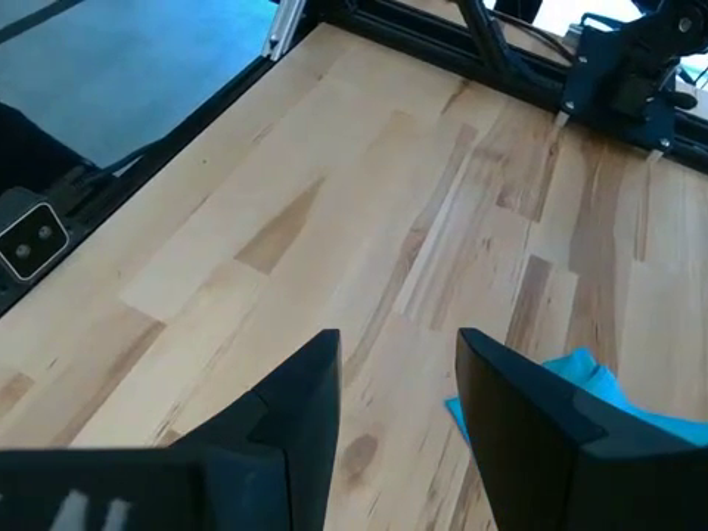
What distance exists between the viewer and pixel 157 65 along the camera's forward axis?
73.12 inches

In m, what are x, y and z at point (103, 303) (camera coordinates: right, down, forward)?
(-0.174, 0.026, 0.332)

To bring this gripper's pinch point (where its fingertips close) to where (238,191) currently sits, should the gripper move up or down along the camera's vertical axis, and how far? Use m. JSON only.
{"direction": "up", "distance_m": 0.083}

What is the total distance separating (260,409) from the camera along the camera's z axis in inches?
2.67

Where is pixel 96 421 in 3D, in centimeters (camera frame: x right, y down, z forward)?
(-15.5, 9.4, 28.7)

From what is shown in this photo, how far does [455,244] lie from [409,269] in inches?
2.08

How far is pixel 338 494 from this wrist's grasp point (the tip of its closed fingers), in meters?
0.212

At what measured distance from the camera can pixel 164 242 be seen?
368 millimetres

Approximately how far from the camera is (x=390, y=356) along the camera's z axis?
34.1cm

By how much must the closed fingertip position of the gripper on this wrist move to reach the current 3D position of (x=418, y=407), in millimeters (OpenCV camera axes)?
(32, 78, 213)

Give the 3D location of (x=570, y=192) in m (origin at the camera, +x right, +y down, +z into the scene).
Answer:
(0.217, -0.073, 0.474)

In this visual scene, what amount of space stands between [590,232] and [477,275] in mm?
136

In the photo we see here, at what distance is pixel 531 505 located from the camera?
0.070 m

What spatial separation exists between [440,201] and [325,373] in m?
0.375

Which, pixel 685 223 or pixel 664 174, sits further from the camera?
pixel 664 174

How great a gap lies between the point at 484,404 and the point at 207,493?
2.45 inches

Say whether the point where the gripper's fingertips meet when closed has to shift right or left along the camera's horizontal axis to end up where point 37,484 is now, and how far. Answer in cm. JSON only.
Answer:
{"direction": "left", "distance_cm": 3.5}

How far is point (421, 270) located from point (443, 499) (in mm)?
171

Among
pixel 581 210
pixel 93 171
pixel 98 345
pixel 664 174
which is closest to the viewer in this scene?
pixel 98 345

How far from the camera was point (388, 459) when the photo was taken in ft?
0.983

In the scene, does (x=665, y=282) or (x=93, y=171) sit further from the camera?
(x=665, y=282)

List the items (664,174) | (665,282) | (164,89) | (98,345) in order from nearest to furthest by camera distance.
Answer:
(98,345) → (665,282) → (664,174) → (164,89)

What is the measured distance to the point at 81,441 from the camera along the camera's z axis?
0.279 metres

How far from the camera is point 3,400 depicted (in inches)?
11.24

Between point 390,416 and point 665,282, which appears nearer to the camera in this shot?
point 390,416

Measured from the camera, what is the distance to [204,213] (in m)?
0.390

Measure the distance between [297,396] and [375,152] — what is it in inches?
16.33
